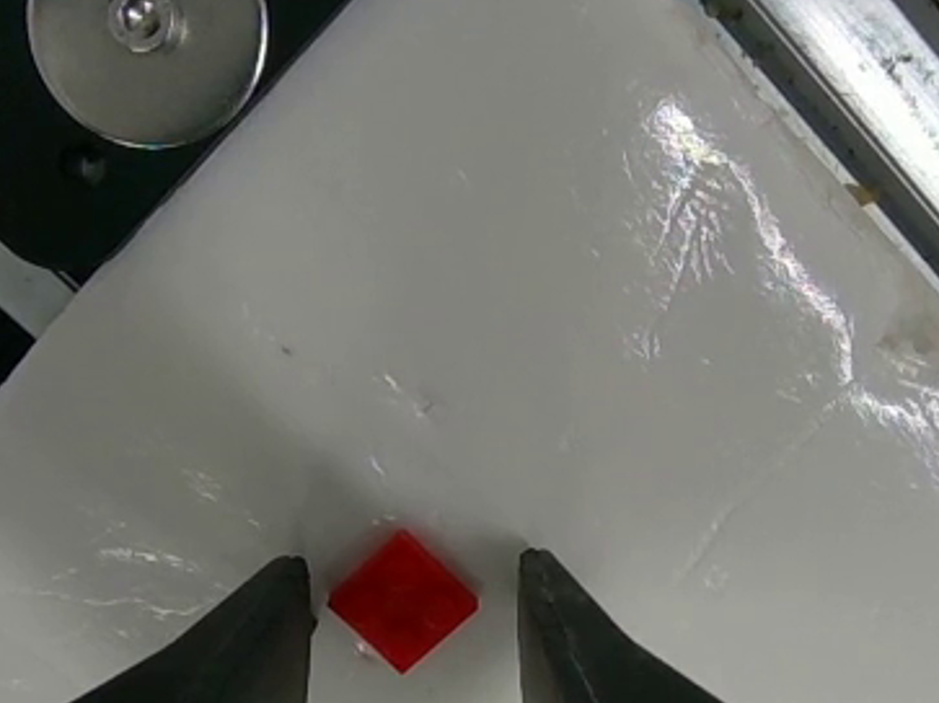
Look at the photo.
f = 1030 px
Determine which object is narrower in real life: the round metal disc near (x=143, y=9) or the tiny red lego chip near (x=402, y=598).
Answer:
the tiny red lego chip
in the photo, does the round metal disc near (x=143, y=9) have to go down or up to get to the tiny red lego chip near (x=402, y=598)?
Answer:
down
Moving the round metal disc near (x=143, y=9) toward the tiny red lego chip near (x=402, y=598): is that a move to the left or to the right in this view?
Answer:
right
